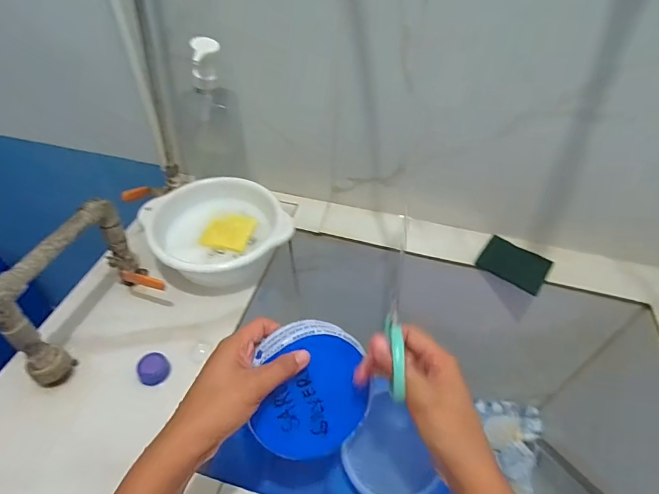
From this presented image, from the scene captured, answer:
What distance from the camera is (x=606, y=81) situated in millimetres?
536

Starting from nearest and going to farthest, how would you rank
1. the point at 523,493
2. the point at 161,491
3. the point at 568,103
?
the point at 161,491
the point at 568,103
the point at 523,493

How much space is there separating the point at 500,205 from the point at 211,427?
567 millimetres

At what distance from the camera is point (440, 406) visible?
0.289 meters

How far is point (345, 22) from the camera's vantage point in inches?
22.95

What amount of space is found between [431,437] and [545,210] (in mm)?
496

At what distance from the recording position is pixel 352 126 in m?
0.668

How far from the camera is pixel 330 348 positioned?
1.200ft

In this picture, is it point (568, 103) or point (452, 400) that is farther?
point (568, 103)

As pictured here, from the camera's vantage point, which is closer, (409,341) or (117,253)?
(409,341)

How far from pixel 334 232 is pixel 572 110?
0.395m

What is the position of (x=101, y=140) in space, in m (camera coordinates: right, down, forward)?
(-0.719, -0.336, 1.287)

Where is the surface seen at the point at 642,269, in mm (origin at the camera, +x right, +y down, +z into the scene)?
(522, 38, 710)

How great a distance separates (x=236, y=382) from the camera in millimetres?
321

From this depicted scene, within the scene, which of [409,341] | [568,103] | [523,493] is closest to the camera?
[409,341]

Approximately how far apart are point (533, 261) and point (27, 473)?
2.692ft

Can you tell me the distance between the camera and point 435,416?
0.943 feet

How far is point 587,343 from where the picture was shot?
0.746 m

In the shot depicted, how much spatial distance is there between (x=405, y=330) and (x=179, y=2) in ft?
1.892

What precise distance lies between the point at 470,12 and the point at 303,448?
552 mm

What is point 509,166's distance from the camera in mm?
643

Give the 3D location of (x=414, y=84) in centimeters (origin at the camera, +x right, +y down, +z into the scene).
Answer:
(12.4, -23.8, 61.3)

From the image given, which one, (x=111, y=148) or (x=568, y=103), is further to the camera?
(x=111, y=148)
